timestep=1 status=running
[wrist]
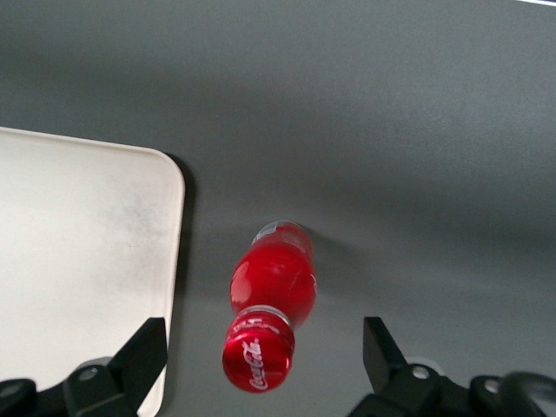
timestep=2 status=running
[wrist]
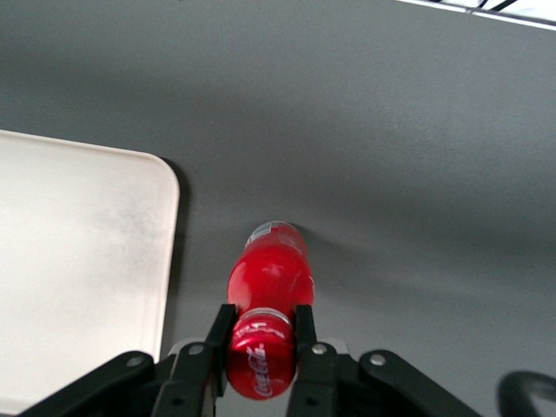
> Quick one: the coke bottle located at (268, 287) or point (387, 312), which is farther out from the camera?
Point (387, 312).
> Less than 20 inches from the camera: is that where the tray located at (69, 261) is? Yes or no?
Yes.
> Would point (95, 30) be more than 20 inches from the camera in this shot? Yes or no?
No.
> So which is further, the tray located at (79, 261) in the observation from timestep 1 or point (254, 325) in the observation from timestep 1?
The tray located at (79, 261) in the observation from timestep 1.
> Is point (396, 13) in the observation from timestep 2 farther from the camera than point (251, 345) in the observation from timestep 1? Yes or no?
Yes.
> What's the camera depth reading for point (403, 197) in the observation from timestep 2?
About 12.3 inches.
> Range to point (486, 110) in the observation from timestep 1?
About 11.5 inches.
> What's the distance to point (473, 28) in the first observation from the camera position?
About 11.2 inches.
